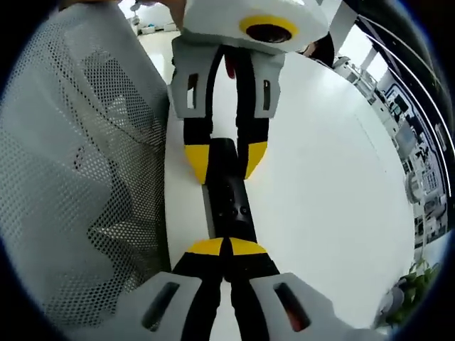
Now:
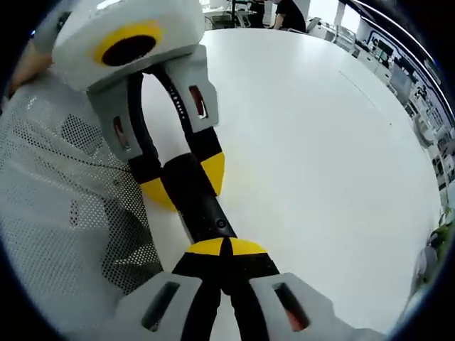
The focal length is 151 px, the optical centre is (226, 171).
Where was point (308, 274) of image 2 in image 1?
[301, 274]
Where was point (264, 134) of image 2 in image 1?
[287, 144]
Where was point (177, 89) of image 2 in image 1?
[255, 77]
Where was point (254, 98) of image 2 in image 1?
[284, 112]
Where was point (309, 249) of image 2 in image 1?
[306, 251]
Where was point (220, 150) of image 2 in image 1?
[266, 140]
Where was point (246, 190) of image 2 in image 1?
[266, 185]
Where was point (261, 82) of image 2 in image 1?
[291, 101]
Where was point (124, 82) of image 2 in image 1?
[216, 48]
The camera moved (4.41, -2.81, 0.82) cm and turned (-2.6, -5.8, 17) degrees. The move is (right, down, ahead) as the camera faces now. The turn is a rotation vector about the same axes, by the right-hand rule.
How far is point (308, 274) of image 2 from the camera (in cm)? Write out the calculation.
In image 1: (301, 274)
Lens distortion: too large to triangulate
Estimated depth ≈ 11.6 cm
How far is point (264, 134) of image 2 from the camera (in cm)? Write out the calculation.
In image 1: (287, 144)
Lens distortion: too large to triangulate
Estimated depth ≈ 18.6 cm
